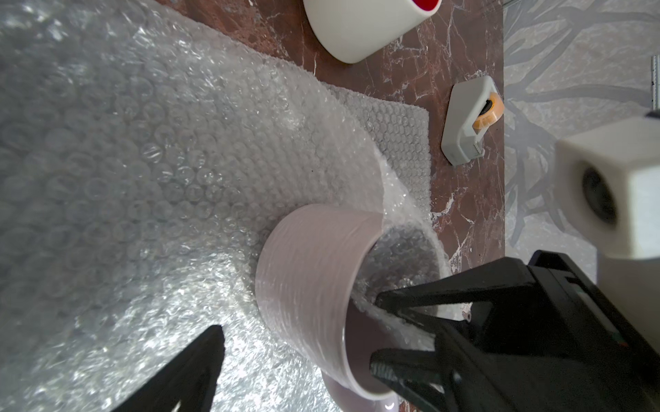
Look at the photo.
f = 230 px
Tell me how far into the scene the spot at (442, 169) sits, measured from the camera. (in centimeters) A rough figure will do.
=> 35
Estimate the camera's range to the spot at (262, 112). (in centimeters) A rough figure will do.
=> 17
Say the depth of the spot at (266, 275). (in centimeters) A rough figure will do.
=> 15
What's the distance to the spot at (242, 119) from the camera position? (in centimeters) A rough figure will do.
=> 16
